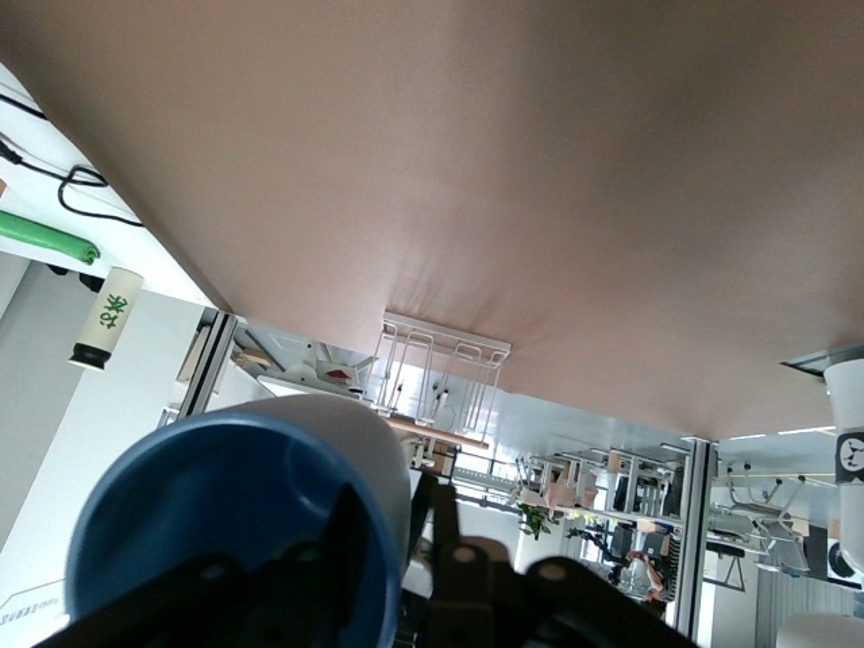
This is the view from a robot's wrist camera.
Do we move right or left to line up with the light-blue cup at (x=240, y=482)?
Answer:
Left
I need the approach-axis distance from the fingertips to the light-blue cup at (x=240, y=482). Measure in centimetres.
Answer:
2.9 cm
